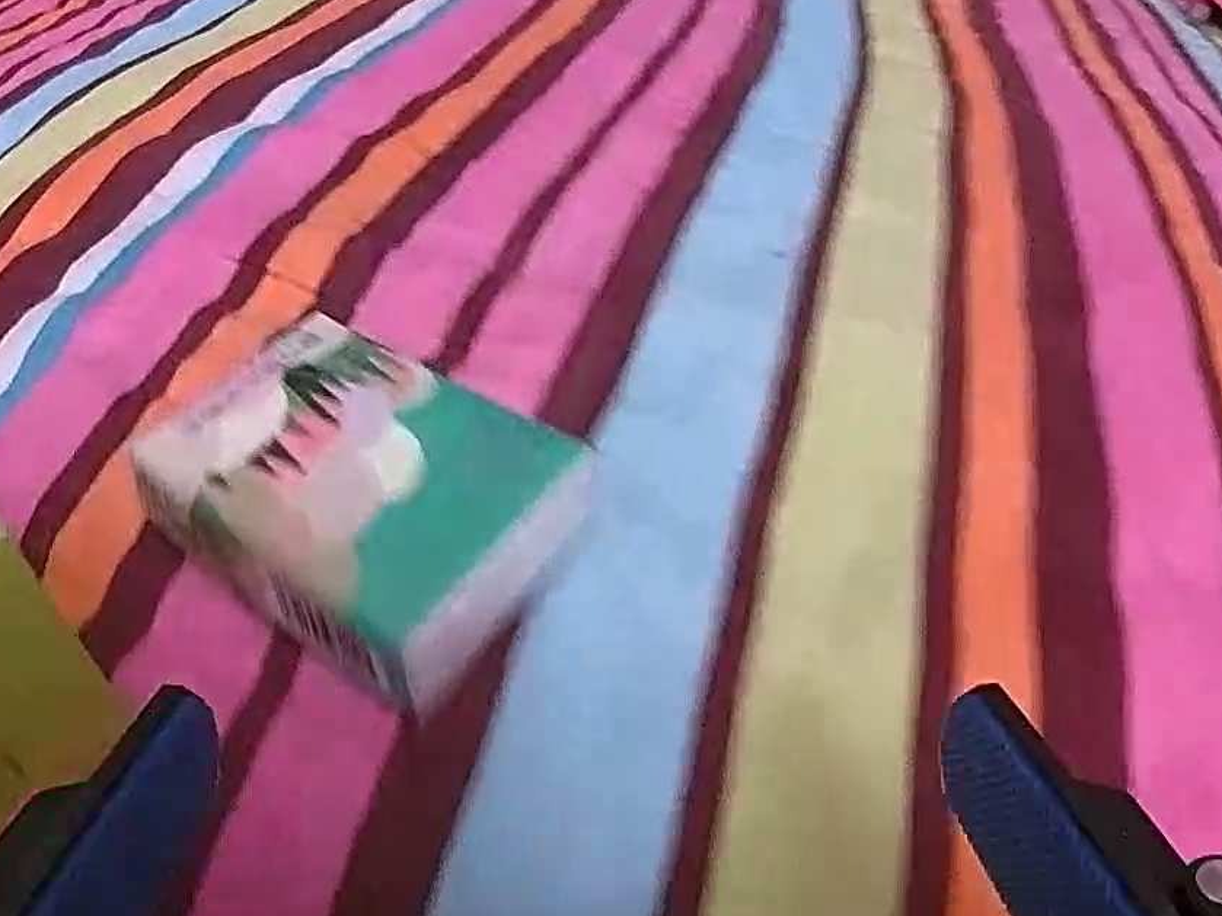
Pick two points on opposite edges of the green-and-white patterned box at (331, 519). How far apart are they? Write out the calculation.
True size ≈ 5.3 cm
Opposite edges: (264, 617), (434, 372)
Apparent size = √((434 − 264)² + (617 − 372)²) = 298 px
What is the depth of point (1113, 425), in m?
0.196
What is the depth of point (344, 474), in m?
0.145
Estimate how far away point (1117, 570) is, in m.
0.166
